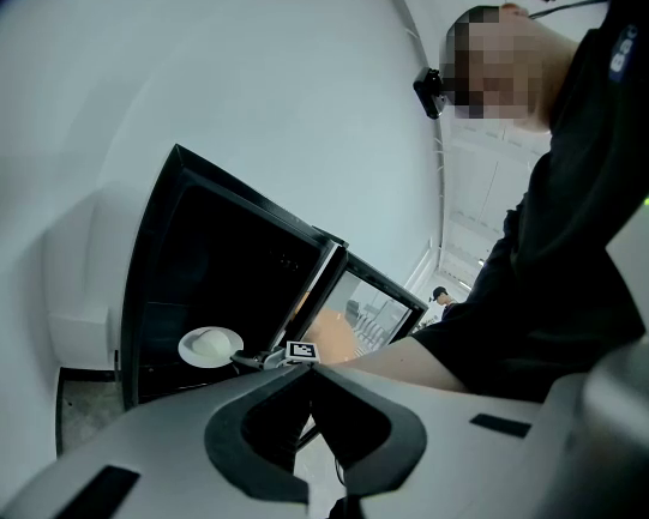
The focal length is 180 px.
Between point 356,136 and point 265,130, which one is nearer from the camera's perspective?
point 265,130

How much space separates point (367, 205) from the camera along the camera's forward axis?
1396mm

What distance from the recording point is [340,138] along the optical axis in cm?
92.8

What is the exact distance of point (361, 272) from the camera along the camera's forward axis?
1.484ft

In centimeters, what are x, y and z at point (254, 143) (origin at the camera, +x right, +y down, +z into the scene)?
(-27.4, -48.2, 64.5)

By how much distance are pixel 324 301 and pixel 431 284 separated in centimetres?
535.5

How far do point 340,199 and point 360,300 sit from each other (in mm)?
832

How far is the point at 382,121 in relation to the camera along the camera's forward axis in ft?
3.549

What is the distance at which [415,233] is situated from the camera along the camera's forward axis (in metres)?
2.502

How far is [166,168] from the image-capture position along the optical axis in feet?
0.500

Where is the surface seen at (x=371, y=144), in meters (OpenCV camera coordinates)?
(0.325, -0.780, 1.120)

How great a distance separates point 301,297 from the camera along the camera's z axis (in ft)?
1.527

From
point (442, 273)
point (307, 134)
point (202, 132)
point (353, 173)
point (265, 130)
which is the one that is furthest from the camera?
point (442, 273)

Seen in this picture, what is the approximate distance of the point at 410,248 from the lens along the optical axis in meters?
2.653

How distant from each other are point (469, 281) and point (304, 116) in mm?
5318

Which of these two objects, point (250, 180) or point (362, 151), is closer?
point (250, 180)

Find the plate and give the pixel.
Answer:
(192, 356)

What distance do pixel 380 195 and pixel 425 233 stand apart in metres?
1.836
